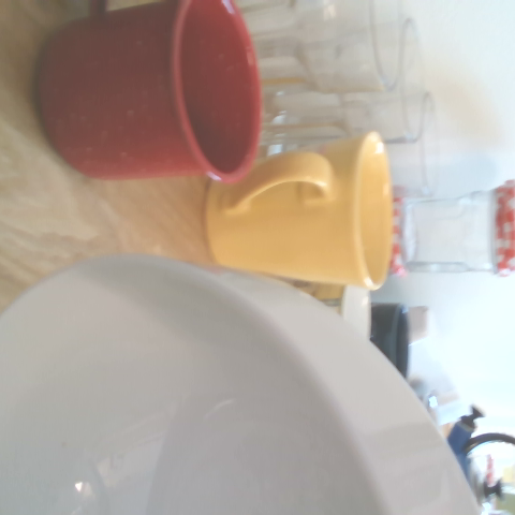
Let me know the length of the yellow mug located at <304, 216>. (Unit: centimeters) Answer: Around 13.9 cm, longest side.
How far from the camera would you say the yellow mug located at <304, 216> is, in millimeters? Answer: Depth: 404 mm.
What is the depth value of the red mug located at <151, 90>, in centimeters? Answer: Depth: 27.1 cm.
